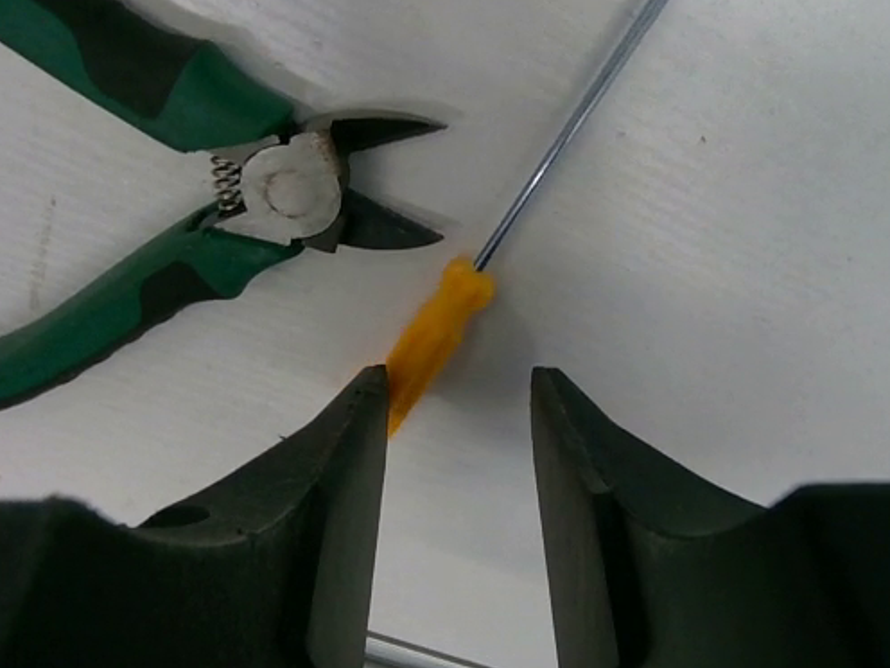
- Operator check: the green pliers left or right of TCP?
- left
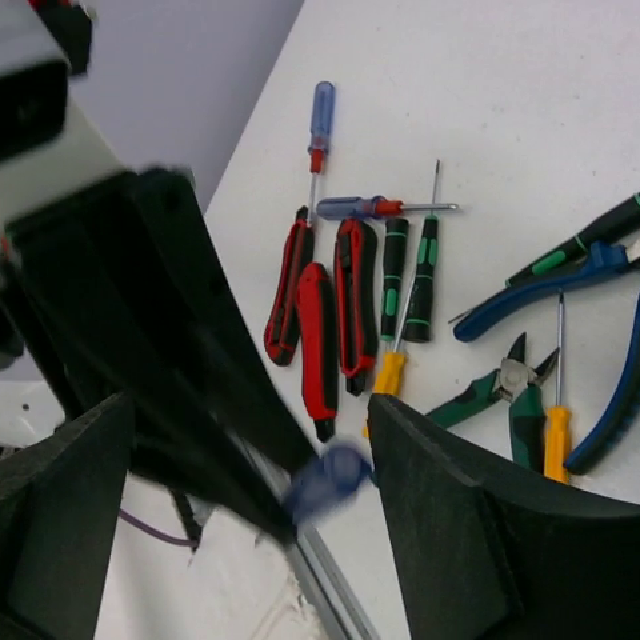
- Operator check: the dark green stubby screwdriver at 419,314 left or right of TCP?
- right
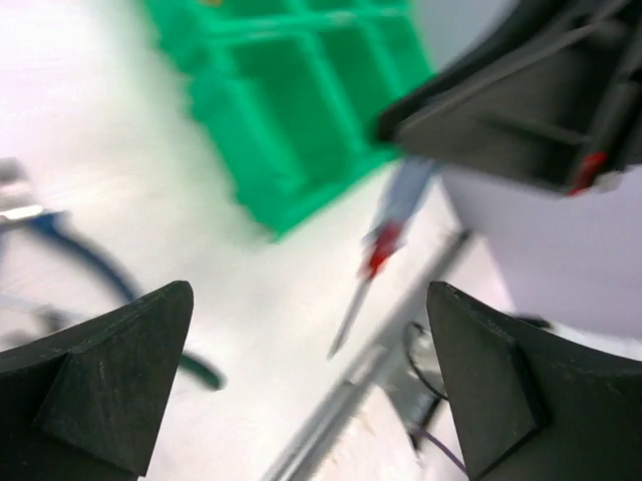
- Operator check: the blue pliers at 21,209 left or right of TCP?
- left
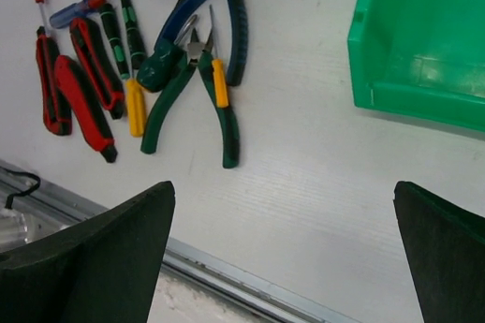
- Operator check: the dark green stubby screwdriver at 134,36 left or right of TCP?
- left
